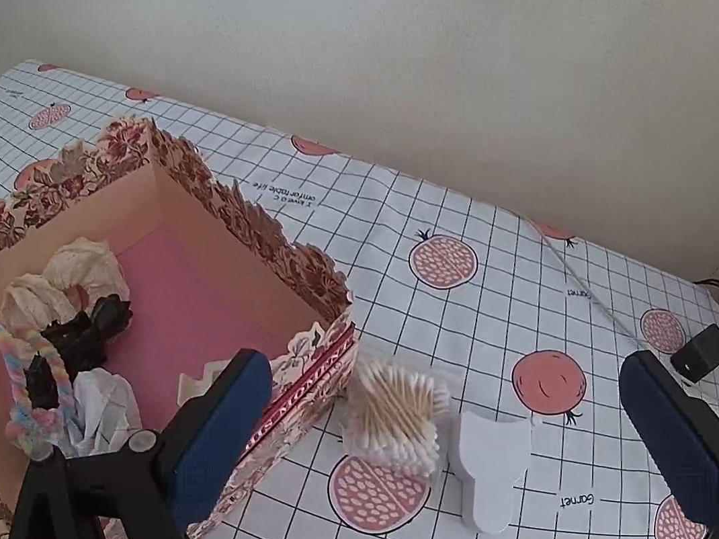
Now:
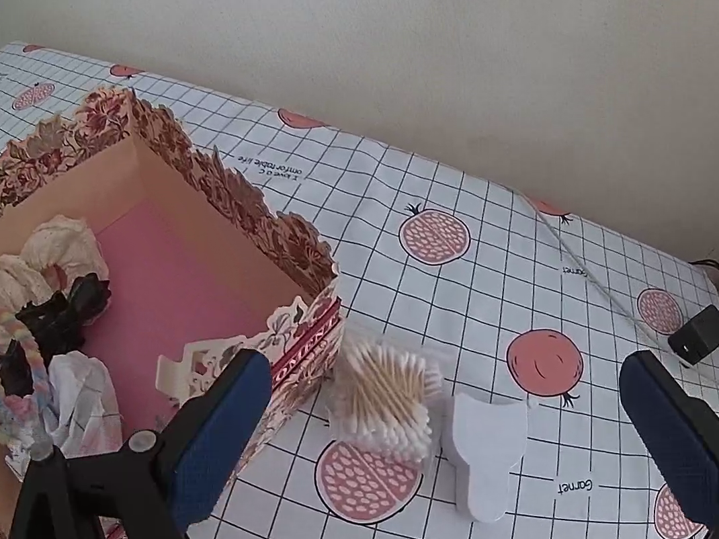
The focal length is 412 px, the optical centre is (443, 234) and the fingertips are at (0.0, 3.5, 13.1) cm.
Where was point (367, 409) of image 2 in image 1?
[378, 427]
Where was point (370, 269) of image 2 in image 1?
[381, 293]
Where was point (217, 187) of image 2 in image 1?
[236, 216]
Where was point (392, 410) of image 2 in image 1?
[402, 427]
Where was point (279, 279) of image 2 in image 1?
[297, 305]
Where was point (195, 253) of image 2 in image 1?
[214, 277]
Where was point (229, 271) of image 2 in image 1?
[247, 294]
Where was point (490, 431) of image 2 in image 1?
[495, 447]
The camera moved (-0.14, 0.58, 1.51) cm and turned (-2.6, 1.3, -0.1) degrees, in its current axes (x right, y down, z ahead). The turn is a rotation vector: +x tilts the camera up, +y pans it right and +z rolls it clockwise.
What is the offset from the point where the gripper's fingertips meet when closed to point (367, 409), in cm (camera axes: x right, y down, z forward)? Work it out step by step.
Match in image 1: (378, 427)
Lens distortion: too large to triangulate
Depth by eye ~ 22.1 cm
Right of the camera ~ -4.4 cm
Down from the camera ~ 10.2 cm
From the fingertips = (right, down, depth) - fingertips = (-4.4, 10.2, 22.1) - (0.0, 3.5, 13.1) = (-4.4, 6.7, 9.0) cm
Would the fingertips close on that exact spot? no
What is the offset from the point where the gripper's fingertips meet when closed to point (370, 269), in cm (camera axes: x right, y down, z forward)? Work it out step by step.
Match in image 1: (381, 293)
Lens distortion: small
Without the rotation = (381, 293) rotated by (2.6, -1.3, 0.1) degrees = (372, 274)
Shift in y = 274 - 269 = 5 px, too small to triangulate
Depth by eye ~ 32.3 cm
Right of the camera = (x - centre x) * depth / focal length = (370 - 443) * 32.3 / 412 = -5.7 cm
Down from the camera = (y - centre y) * depth / focal length = (269 - 234) * 32.3 / 412 = 2.7 cm
From the fingertips = (right, down, depth) - fingertips = (-5.7, 2.7, 32.3) - (0.0, 3.5, 13.1) = (-5.7, -0.8, 19.2) cm
Would the fingertips close on that exact spot? no
